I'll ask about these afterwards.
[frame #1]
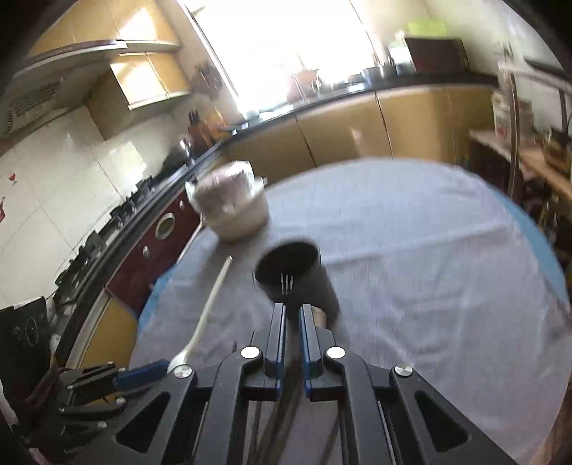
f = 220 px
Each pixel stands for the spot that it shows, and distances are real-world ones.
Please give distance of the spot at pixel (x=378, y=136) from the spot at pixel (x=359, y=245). About 89.8 centimetres, straight-line.
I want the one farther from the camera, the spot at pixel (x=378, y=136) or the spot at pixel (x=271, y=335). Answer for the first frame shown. It would be the spot at pixel (x=378, y=136).
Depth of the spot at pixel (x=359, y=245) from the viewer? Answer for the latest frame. Around 35.5 centimetres.
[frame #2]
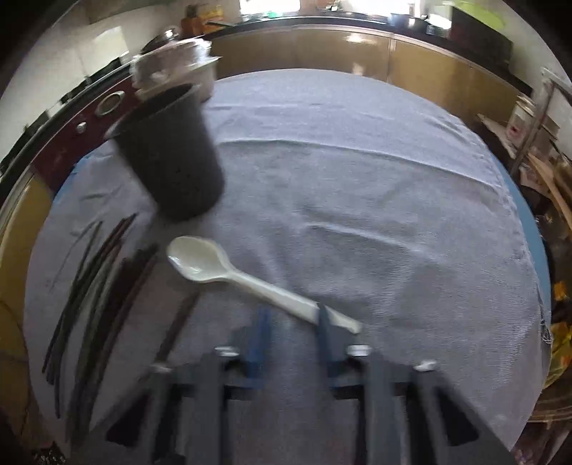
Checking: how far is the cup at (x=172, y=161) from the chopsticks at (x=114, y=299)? I'd say 13.0 centimetres.
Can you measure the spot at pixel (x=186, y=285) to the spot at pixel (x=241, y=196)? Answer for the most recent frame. About 9.0 centimetres.
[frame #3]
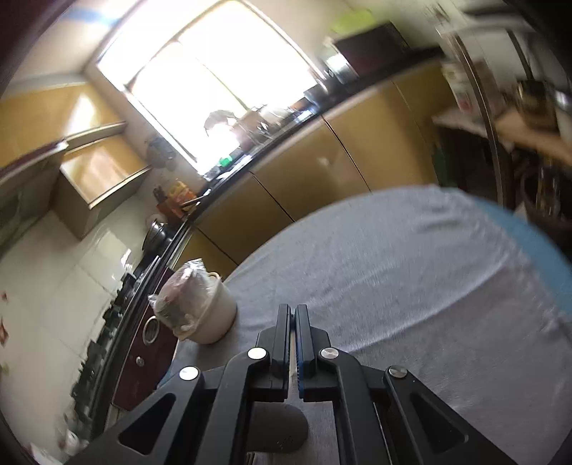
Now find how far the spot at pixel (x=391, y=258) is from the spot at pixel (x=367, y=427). That's roughly 30.5 centimetres.
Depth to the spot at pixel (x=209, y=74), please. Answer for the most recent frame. I'd estimate 110.7 centimetres.
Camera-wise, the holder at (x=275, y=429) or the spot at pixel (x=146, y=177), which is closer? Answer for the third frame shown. Looks like the holder at (x=275, y=429).
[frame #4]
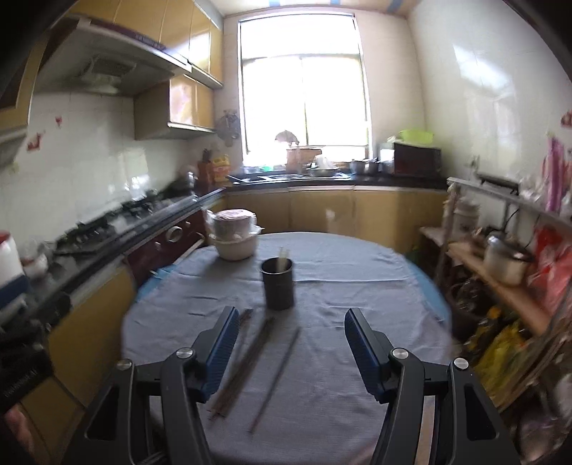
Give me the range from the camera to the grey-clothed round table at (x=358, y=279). Around 59.7 centimetres.
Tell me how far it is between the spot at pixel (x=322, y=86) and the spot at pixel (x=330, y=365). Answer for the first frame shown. Straight line: 137.9 centimetres.
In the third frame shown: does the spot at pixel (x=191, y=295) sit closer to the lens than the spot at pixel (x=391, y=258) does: no
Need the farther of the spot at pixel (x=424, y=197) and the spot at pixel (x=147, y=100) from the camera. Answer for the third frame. The spot at pixel (x=147, y=100) is the farther one.
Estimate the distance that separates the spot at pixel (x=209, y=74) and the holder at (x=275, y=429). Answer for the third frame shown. I'd say 182.7 centimetres.
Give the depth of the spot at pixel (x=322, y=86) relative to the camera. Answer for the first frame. Looks like 100.2 centimetres.
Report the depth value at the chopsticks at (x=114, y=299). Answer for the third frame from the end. Close to 14.7 centimetres.
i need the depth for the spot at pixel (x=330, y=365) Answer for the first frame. Somewhere near 7.3 centimetres.
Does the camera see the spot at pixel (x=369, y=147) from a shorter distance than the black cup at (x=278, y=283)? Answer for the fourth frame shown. no
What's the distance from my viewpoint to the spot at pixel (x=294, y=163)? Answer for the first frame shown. Somewhere near 111.3 centimetres.
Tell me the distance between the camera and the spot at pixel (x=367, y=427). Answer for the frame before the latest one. Looks like 4.3 centimetres.
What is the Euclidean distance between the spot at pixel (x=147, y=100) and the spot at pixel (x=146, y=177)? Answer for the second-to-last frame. Looks like 65.3 centimetres.
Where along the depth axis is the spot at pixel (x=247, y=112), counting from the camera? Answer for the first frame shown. About 142.5 centimetres from the camera.
